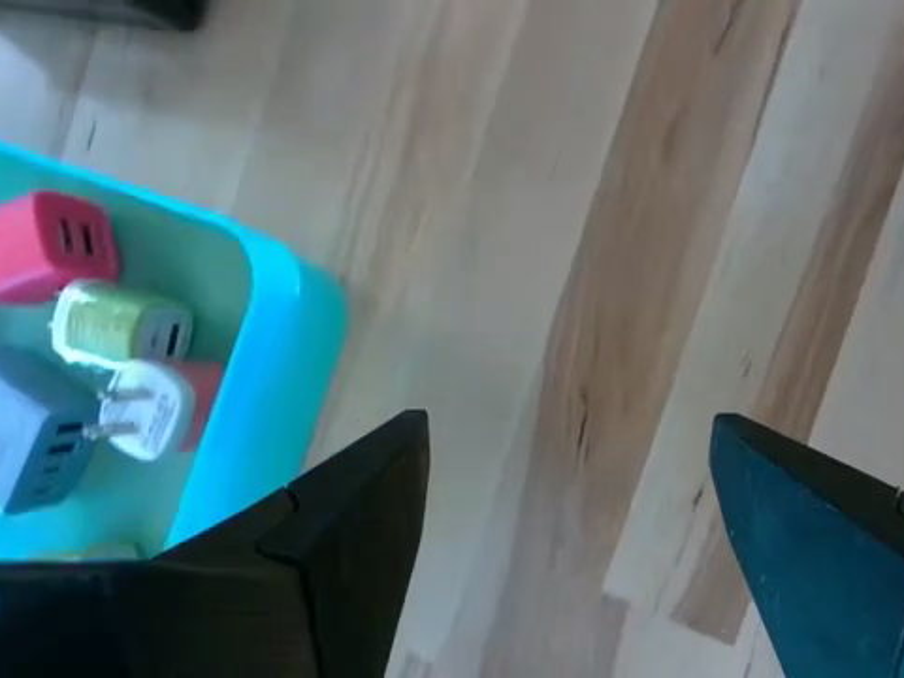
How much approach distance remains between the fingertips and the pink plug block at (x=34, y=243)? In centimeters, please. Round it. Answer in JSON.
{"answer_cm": 12}
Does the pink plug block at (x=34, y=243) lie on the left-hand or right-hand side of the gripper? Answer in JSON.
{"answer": "left"}
